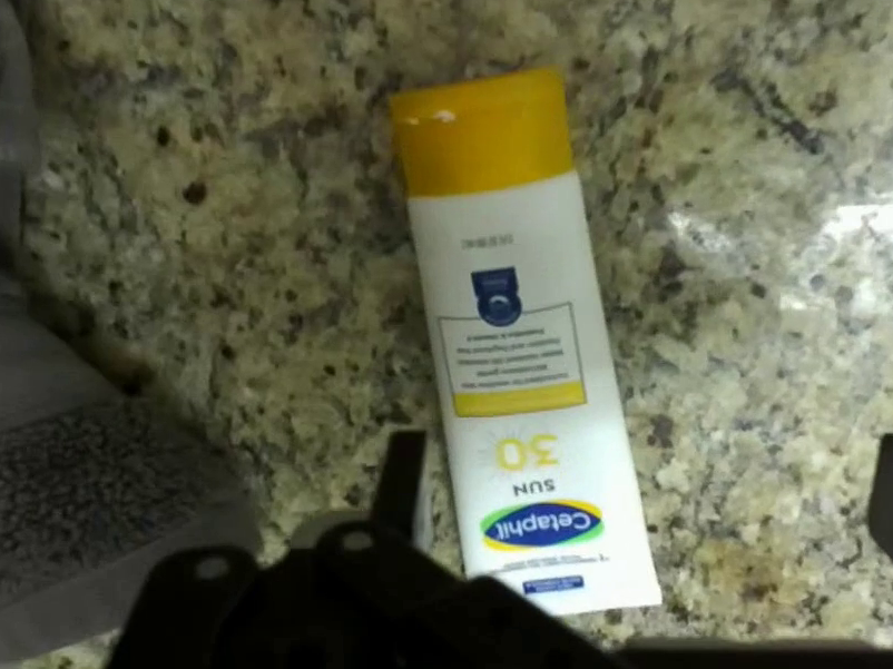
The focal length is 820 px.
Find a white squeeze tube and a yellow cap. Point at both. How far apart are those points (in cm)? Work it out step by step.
White squeeze tube: at (536, 435), depth ≈ 21.9 cm
Yellow cap: at (482, 129), depth ≈ 18.8 cm
Offset in the image plane ≈ 7.4 cm
Depth offset = 21.9 - 18.8 = 3.1 cm
Distance = √(offset in the image plane² + depth offset²) = √(7.4² + 3.1²) = 8.0 cm
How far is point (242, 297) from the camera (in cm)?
23.5
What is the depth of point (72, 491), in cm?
20.1
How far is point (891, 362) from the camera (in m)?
0.23
